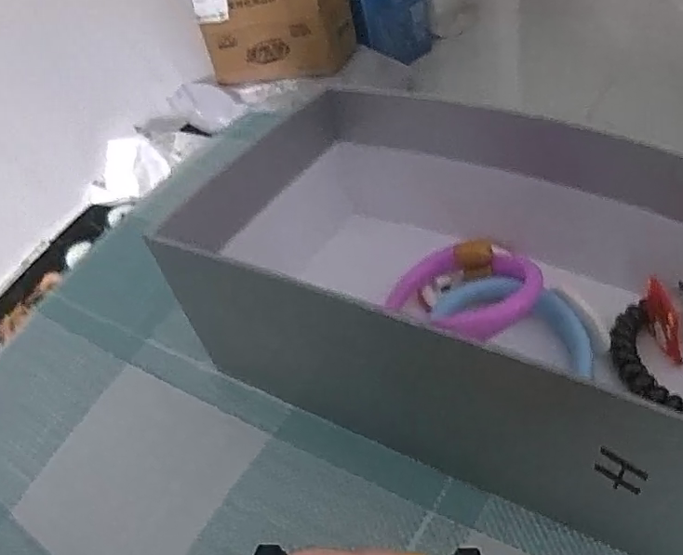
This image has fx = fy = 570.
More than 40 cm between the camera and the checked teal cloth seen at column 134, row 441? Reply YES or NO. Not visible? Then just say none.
NO

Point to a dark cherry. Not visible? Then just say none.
none

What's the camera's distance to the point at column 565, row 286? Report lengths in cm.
17.3 cm

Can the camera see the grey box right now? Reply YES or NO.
YES

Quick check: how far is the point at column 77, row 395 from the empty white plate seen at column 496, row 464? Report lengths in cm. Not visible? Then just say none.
none

